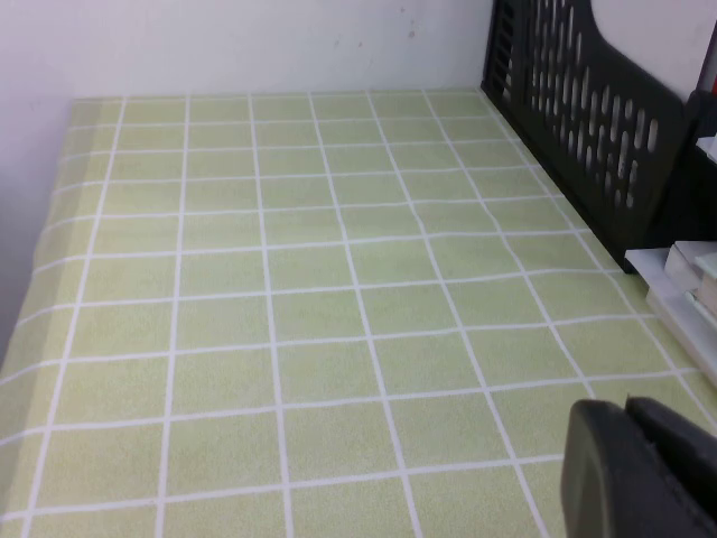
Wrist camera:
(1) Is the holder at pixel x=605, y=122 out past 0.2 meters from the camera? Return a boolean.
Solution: True
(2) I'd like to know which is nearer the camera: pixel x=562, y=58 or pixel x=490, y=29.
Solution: Pixel x=562, y=58
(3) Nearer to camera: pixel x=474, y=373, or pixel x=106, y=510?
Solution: Pixel x=106, y=510
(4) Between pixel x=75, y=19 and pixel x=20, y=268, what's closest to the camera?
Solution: Pixel x=75, y=19
